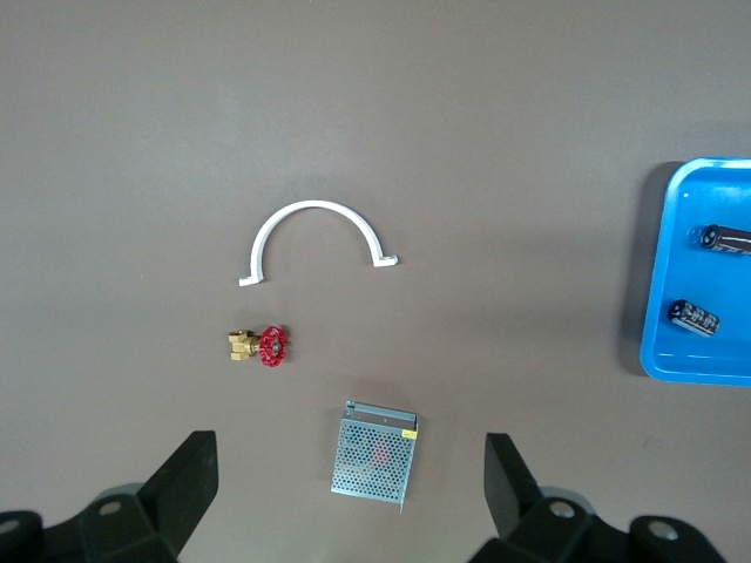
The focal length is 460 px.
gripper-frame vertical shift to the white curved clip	Up 2 inches.
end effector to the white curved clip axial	15 inches.
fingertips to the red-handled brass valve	17 inches.
